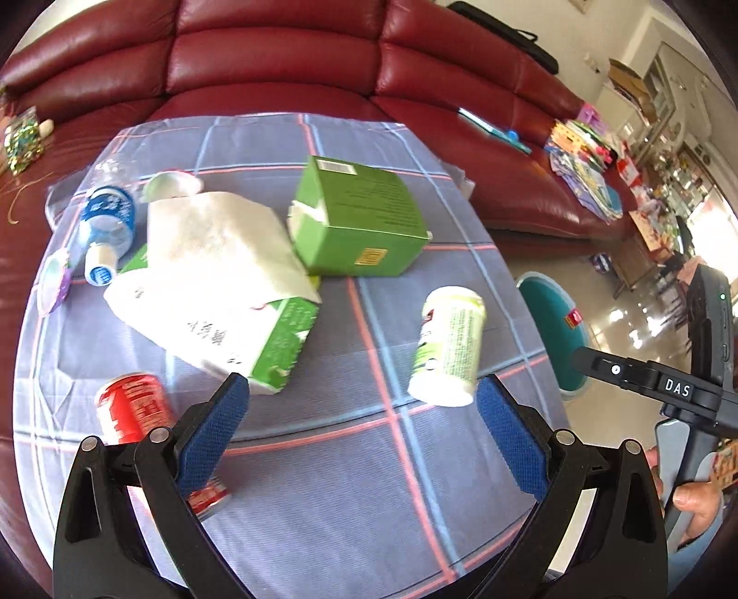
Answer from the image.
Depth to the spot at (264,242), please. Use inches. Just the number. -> 8.9
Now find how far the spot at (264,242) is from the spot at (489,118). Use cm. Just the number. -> 127.2
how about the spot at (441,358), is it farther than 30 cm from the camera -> no
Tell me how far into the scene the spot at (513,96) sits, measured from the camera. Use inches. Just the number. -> 38.0
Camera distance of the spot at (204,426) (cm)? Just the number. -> 7.3
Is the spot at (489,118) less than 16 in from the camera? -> no
